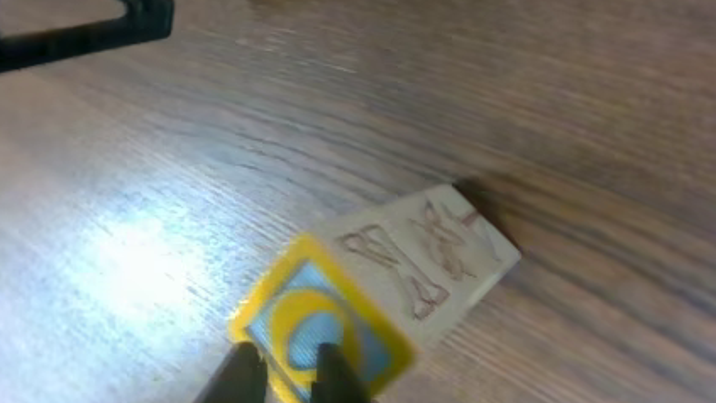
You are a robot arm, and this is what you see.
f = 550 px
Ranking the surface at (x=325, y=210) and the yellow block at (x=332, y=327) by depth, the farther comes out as the surface at (x=325, y=210).
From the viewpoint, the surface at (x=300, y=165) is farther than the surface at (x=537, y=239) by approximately 3.3cm.
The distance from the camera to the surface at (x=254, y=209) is 21.7cm.
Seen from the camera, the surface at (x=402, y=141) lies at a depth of 18.6cm.
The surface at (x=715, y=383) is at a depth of 15.7cm.
